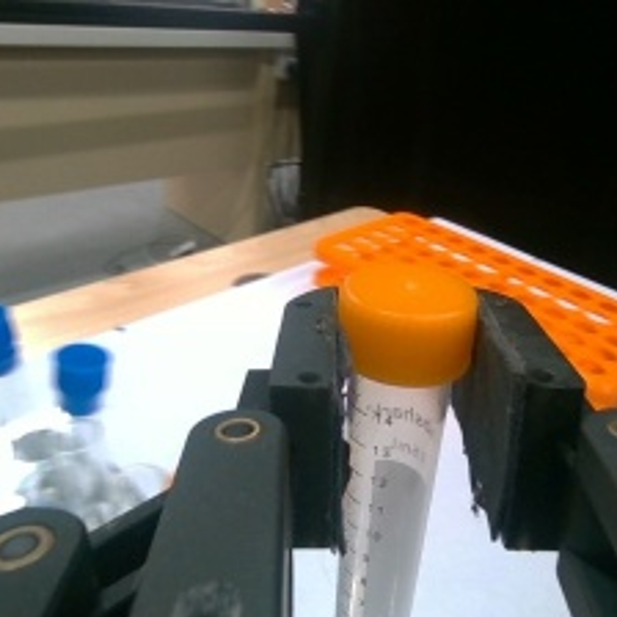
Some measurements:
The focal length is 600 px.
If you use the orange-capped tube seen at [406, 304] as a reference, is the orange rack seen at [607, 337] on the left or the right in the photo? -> right
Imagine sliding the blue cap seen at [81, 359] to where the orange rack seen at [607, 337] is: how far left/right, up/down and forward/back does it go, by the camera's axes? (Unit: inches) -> right: 10.1 in, up: 0.1 in, forward: 8.3 in
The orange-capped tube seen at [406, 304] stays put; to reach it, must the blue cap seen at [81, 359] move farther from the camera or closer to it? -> closer
